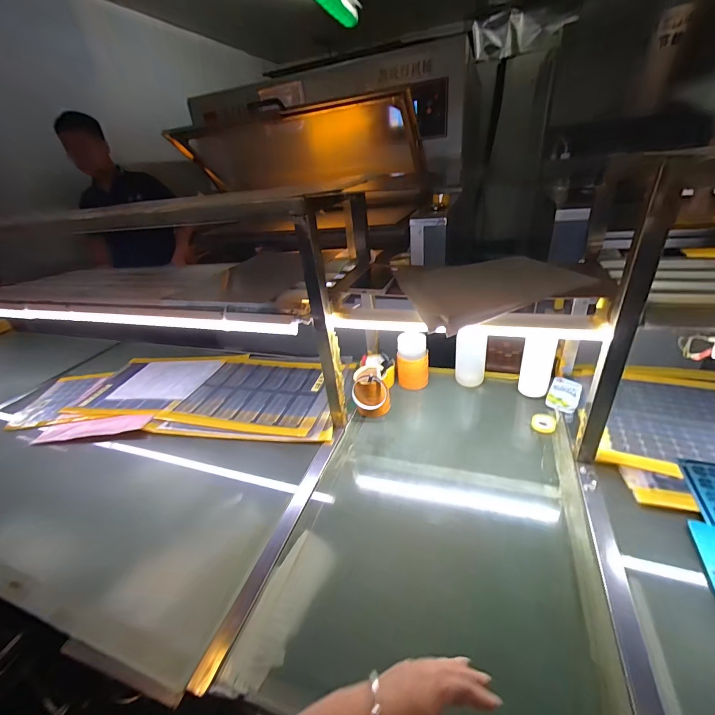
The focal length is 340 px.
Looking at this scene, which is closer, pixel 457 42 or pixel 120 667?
pixel 120 667

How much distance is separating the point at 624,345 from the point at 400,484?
17.09 inches

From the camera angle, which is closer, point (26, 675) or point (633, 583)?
point (633, 583)

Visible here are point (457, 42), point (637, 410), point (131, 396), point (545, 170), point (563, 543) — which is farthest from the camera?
point (545, 170)

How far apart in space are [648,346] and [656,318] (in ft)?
1.445

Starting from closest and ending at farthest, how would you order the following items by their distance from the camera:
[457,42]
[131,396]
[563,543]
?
1. [563,543]
2. [131,396]
3. [457,42]

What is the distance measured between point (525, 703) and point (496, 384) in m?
0.598

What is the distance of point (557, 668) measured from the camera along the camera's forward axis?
41.1 centimetres

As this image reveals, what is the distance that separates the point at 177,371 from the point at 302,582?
71.2cm

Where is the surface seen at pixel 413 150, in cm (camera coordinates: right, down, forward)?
(27.7, -101.5, 167.2)

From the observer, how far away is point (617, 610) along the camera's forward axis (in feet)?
1.468

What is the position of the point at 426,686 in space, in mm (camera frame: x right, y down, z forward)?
(64, 304, 315)

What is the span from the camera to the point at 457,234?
230.8cm

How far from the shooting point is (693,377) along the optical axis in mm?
813

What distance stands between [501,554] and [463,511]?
83mm

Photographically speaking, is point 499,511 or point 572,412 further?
point 572,412

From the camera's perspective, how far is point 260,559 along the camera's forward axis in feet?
1.760

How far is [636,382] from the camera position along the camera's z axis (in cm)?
81.4

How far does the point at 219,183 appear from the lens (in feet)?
7.828

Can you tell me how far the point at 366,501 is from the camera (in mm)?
616

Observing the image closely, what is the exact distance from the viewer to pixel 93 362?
3.415 feet

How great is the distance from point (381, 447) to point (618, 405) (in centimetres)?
53.5

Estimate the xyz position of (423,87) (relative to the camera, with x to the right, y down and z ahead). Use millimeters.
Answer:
(326, -1341, 1689)
